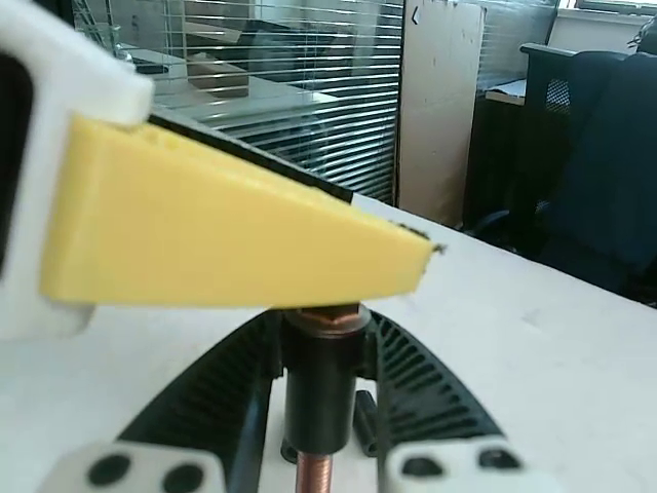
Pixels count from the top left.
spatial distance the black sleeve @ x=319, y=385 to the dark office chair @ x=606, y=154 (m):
0.592
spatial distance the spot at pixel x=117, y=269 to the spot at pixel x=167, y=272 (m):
0.007
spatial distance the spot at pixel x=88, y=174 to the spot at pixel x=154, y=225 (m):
0.011
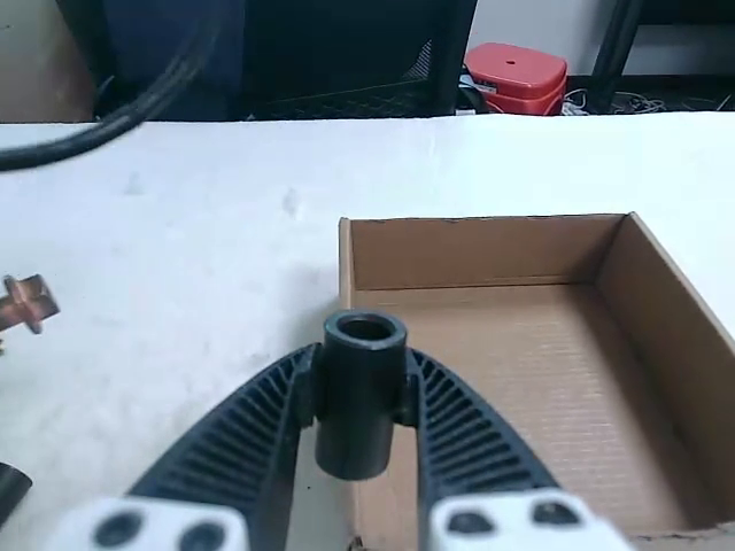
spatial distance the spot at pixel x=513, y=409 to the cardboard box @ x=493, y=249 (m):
0.082
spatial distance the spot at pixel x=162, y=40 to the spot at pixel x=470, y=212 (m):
0.413
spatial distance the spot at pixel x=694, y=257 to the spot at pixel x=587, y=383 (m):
0.131
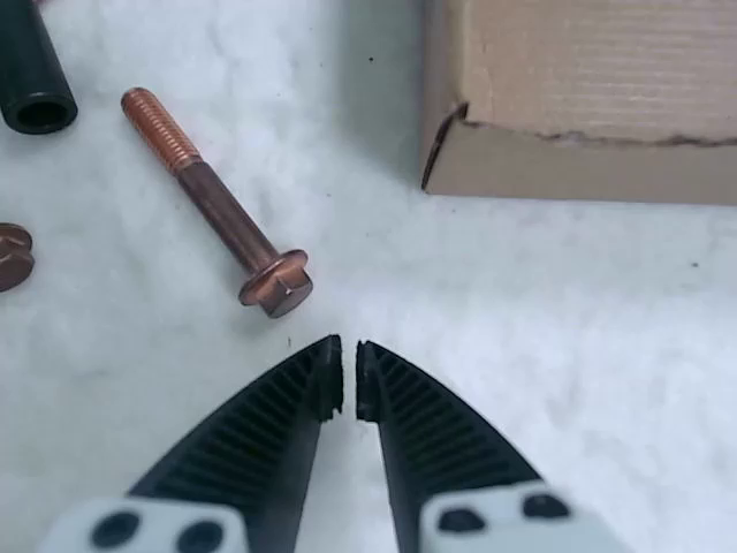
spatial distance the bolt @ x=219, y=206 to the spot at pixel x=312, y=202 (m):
0.029
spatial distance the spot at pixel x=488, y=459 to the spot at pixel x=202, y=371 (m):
0.094
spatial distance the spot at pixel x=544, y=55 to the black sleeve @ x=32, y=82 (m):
0.141
